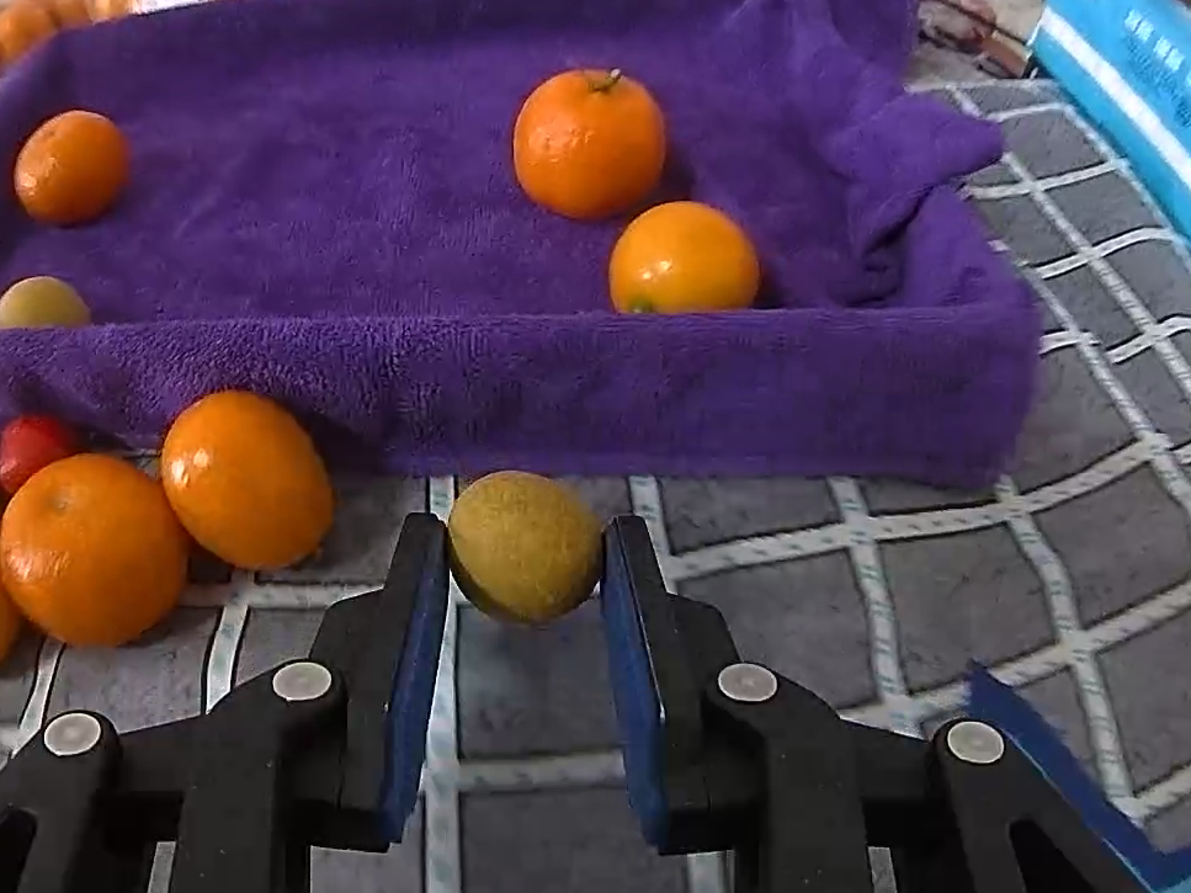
Prompt: Put a dot at the midpoint of the small yellow-green fruit at (520, 532) and the orange at (95, 549): is the small yellow-green fruit at (520, 532) to the dot's left or right?
[1] right
[2] left
Response: 1

Prompt: To protect a centred gripper from the purple towel at (322, 233), on which side should a bumper pad go, left or right?
[1] left
[2] right
Response: 1

Prompt: Between the small yellow-green fruit at (520, 532) and the orange at (95, 549), which has the larger pixel column number, counting from the image's left edge: the orange at (95, 549) or the small yellow-green fruit at (520, 532)?
[1] the orange
[2] the small yellow-green fruit
Response: 2

